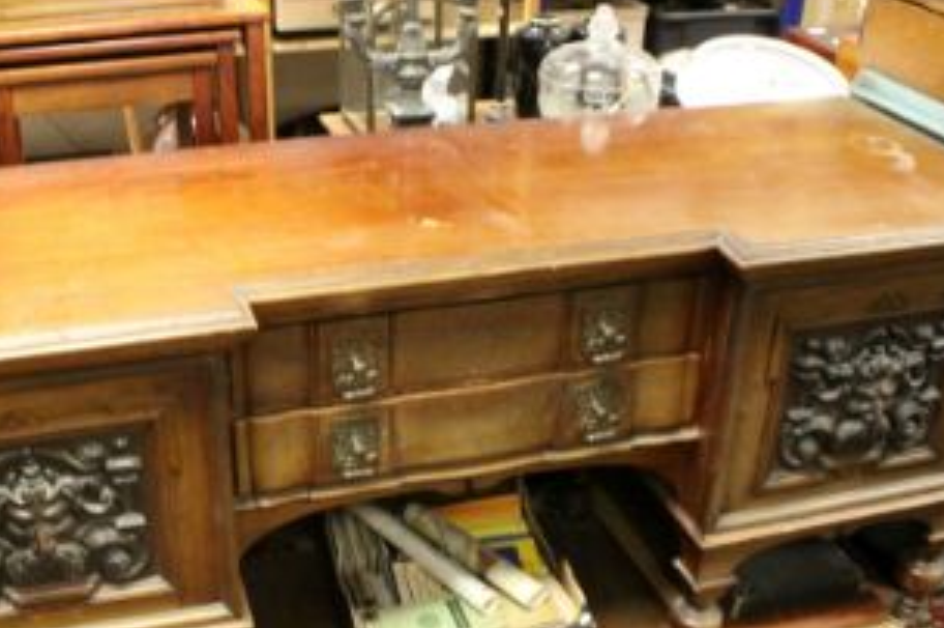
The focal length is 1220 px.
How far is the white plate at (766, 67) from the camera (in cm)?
198.6
